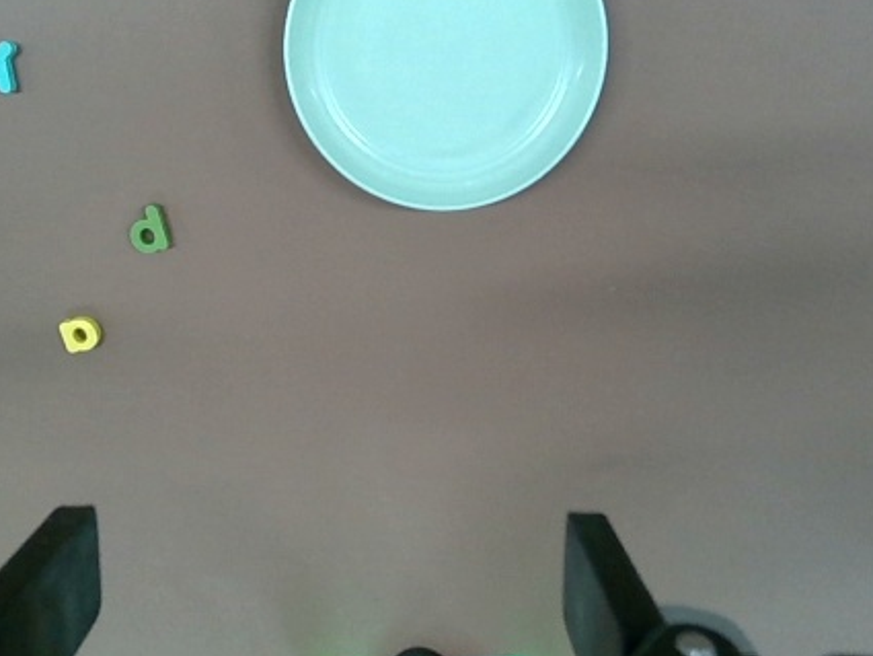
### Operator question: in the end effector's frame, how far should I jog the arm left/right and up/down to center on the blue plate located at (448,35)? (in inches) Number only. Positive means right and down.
+2.0, -5.8

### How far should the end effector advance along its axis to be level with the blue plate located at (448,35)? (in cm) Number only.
36.2

